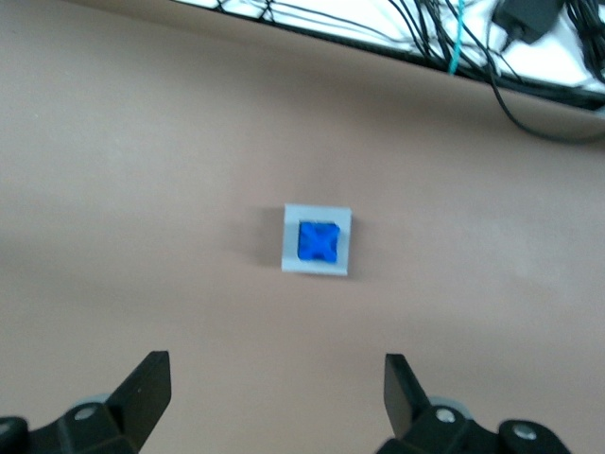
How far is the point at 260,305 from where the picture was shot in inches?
22.75

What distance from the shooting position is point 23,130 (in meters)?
0.559

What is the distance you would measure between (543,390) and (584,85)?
1.664ft

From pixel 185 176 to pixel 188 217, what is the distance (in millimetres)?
64

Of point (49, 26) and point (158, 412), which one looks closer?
point (158, 412)

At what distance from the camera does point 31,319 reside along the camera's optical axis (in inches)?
22.19

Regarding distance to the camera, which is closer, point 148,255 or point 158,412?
point 158,412

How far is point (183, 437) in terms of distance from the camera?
1.890ft

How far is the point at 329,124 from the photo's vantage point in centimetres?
57.8

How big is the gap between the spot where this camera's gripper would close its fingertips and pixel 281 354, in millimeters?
452

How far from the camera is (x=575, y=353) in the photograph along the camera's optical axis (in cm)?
59.9

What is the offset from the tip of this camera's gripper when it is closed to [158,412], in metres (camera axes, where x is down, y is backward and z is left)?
(0.011, 0.029, 0.042)

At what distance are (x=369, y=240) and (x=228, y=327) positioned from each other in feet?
0.862

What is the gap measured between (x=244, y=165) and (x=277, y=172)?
5.3 cm

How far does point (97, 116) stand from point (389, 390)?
60.5 centimetres

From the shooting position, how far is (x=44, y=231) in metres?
0.563

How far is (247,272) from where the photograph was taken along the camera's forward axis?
0.576m

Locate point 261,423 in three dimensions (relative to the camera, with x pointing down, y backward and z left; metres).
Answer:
(0.314, -0.581, 0.073)

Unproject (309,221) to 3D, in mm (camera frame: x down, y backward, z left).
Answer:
(-8, -497, -4)

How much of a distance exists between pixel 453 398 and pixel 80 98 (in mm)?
762

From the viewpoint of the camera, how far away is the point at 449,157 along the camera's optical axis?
58.6 centimetres

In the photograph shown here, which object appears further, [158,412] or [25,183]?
[25,183]

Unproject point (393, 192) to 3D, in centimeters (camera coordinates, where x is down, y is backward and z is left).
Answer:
(-5.6, -58.3, -13.9)

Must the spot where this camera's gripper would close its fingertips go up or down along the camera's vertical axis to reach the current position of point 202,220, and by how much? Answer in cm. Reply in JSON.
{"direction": "up", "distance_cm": 6.4}

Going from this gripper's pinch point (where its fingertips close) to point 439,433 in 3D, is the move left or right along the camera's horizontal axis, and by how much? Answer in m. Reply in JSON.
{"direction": "right", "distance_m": 0.043}
